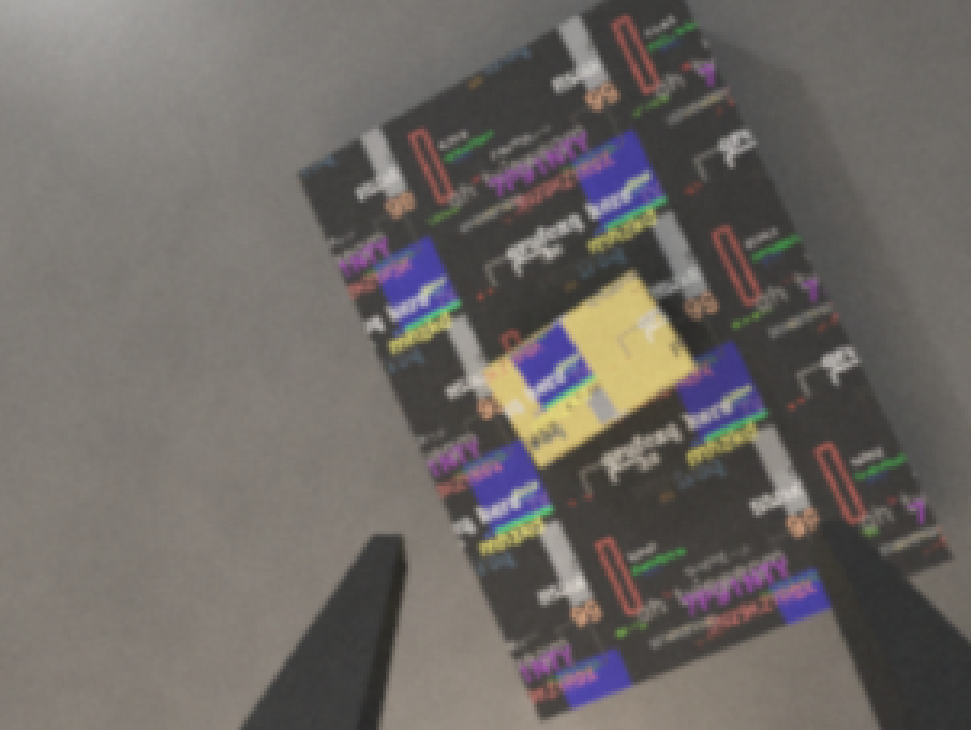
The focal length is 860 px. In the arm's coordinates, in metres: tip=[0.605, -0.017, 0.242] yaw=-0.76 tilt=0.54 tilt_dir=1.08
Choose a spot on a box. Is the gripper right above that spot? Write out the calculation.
Box: pixel (589, 368)
Where the gripper would land: (642, 482)
Error right in the picture ≈ -0.016 m
Error up in the picture ≈ 0.044 m
Picture right, in the arm's axes = (cos(yaw), sin(yaw)) = (cos(-0.76), sin(-0.76)) = (0.725, -0.689)
Picture up, in the arm's axes = (-sin(yaw), cos(yaw)) = (0.689, 0.725)
Move = error right × picture right + error up × picture up = -0.016 × (0.725, -0.689) + 0.044 × (0.689, 0.725) = (0.019, 0.043) m
Target = tip + move = (0.605, -0.017) + (0.019, 0.043) = (0.624, 0.026) m
Distance to move = √(0.019² + 0.043²) = 0.047 m
Lined up (within 0.02 m)? 0.047 ≥ 0.02, so no
